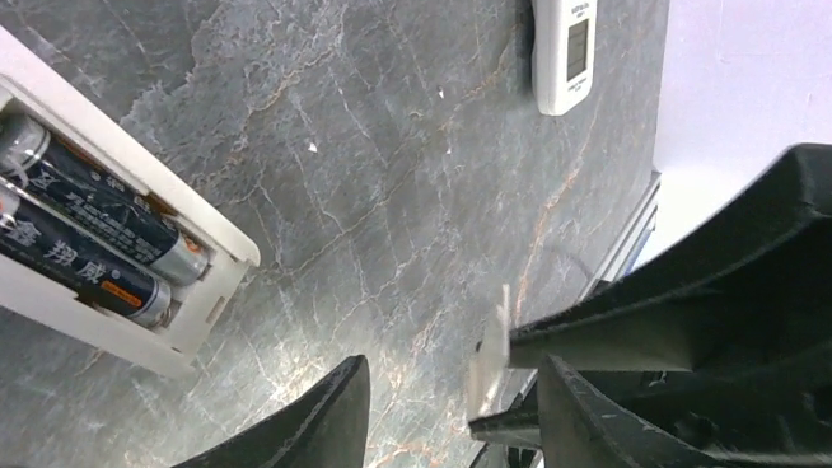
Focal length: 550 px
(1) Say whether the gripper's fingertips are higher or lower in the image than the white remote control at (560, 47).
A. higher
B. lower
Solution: B
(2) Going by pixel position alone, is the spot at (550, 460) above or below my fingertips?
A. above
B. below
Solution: B
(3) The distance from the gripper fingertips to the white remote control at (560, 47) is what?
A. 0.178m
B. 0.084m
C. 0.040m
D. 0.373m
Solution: A
